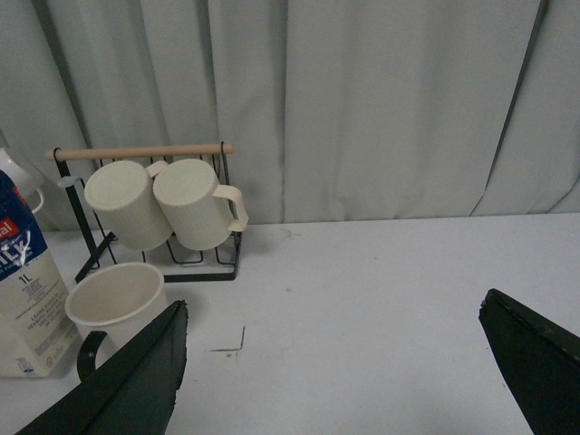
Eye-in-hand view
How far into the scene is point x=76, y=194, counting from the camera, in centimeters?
47.6 centimeters
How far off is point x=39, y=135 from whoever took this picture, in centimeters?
50.8 centimeters
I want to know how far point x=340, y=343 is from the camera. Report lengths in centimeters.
41.3 centimeters
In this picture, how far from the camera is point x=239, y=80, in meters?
0.469 meters
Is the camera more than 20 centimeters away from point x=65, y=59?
yes
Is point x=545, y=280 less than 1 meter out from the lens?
yes
